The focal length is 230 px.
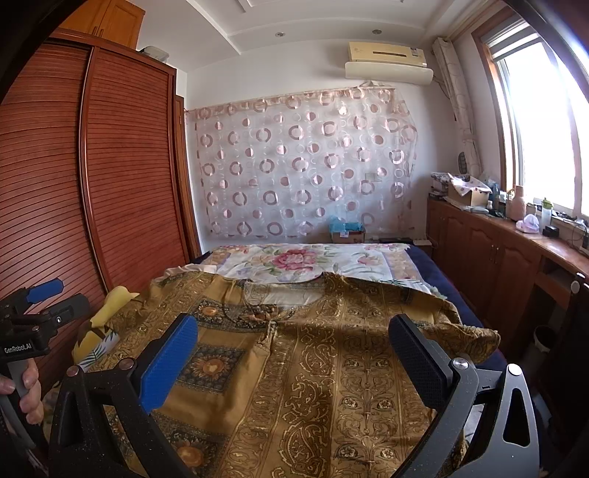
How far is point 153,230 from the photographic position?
1155mm

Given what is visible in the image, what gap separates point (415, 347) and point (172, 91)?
174.5 cm

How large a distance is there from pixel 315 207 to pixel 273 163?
57.2 centimetres

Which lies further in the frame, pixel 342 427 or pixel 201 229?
pixel 201 229

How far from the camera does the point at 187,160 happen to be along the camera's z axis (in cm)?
205.6

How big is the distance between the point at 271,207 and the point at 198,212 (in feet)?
2.728

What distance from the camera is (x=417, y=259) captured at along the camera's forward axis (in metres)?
1.152

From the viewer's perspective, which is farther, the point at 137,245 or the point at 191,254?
the point at 191,254

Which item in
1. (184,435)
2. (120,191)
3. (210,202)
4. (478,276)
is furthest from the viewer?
(210,202)

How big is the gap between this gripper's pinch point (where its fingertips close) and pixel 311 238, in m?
2.065

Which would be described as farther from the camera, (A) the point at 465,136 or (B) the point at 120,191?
(A) the point at 465,136

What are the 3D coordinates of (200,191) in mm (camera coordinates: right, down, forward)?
(-981, -653, 2230)

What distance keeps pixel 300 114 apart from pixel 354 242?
4.090 feet

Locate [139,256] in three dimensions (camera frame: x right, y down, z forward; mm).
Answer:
(-823, 15, 1038)

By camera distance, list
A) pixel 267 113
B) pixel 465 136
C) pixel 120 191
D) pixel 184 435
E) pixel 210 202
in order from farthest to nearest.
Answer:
pixel 210 202 > pixel 267 113 > pixel 465 136 > pixel 120 191 > pixel 184 435

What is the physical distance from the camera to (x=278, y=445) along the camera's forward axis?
0.526 ft

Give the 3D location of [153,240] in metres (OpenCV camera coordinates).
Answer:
(-0.801, -0.072, 1.152)

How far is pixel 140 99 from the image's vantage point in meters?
0.861

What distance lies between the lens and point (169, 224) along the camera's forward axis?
1287 mm

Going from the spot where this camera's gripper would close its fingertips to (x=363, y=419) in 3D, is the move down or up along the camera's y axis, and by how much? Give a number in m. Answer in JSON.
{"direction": "down", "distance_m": 0.124}

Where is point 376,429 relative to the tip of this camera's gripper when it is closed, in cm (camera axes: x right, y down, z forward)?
(7.7, 12.9, 2.9)

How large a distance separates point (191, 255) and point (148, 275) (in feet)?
1.445

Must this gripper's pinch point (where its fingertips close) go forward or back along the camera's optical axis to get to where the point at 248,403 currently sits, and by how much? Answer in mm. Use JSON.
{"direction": "forward", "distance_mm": 79}

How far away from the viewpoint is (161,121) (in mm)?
1092

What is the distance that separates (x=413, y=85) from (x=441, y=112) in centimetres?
36.4

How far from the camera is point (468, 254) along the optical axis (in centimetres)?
121.3

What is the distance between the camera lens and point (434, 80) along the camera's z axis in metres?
1.417
